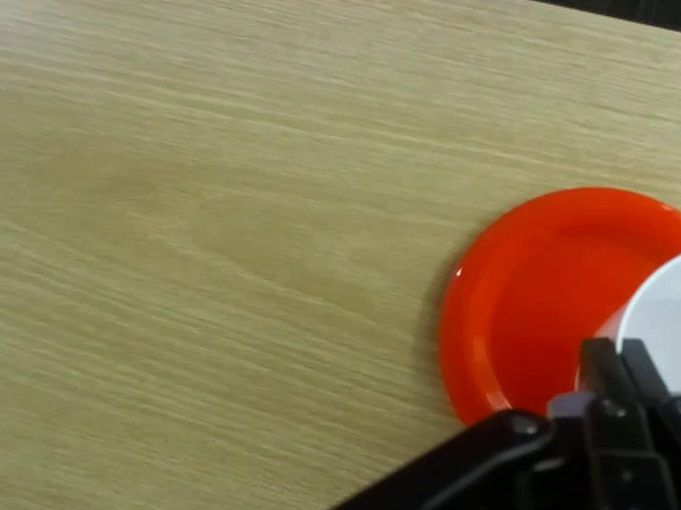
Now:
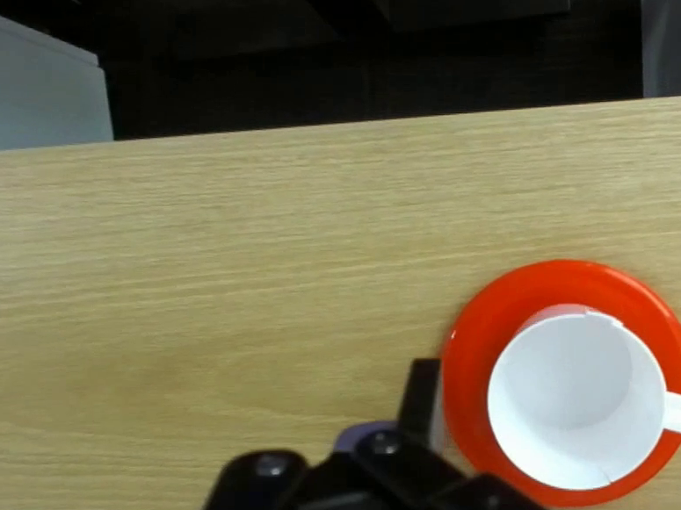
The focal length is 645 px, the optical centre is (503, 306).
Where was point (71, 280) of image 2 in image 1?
[81, 53]
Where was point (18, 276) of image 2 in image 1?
[25, 32]
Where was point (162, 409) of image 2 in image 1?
[119, 226]
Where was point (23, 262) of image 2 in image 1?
[38, 18]
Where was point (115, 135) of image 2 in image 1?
hidden
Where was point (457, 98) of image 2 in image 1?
hidden
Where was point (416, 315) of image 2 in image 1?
[449, 210]
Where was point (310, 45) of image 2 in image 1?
hidden
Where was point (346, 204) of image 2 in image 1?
[415, 64]
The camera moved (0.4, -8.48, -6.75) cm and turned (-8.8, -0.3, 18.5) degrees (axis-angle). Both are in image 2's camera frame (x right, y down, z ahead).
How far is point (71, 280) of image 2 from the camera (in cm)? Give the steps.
Match in image 1: (81, 53)
Lens distortion: small
Corrected for the turn = (81, 53) rotated by (8.8, 0.3, -18.5) degrees = (-16, 94)
Shift in y = 94 - 280 = -186 px
Pixels from centre = 94 - 306 = -212 px
Depth = (focal length * move down - pixels from centre * move ahead) / shift = (645 * (-8.48) - (-212) * (-6.75)) / (-186) = (-5469.6 - 1431) / (-186) = -6900.6 / (-186) = 37.1 cm
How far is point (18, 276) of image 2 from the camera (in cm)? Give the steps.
Match in image 1: (25, 32)
Lens distortion: small
Corrected for the turn = (25, 32) rotated by (8.8, 0.3, -18.5) degrees = (-81, 91)
Shift in y = 91 - 276 = -185 px
Pixels from centre = 91 - 306 = -215 px
Depth = (focal length * move down - pixels from centre * move ahead) / shift = (645 * (-8.48) - (-215) * (-6.75)) / (-185) = (-5469.6 - 1451.25) / (-185) = -6920.85 / (-185) = 37.4 cm
